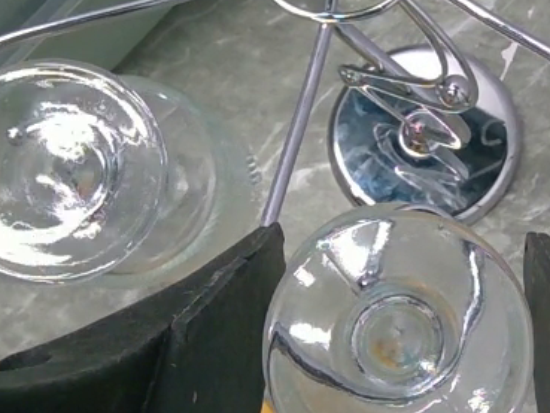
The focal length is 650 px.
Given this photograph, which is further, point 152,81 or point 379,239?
point 152,81

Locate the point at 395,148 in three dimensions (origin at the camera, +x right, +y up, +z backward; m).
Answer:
(0.090, 0.043, -0.478)

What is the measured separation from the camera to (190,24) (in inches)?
21.89

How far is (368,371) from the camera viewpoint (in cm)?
15.2

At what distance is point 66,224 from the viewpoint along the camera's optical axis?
179 mm

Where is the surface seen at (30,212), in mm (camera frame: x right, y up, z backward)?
(-59, -1, -179)

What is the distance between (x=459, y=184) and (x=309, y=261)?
1.079ft

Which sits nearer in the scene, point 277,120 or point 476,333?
point 476,333

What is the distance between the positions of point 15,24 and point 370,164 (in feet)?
0.821

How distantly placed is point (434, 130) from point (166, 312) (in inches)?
15.39

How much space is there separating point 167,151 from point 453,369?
0.090 m

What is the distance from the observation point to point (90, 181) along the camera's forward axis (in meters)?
0.178

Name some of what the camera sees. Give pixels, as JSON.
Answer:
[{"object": "chrome wire rack", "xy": [425, 128]}]

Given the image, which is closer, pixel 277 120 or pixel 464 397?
pixel 464 397

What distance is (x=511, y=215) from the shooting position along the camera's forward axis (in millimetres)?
464

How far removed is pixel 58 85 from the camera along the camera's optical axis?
0.177 m

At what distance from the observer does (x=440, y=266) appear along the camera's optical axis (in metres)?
0.152

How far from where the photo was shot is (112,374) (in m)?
0.075
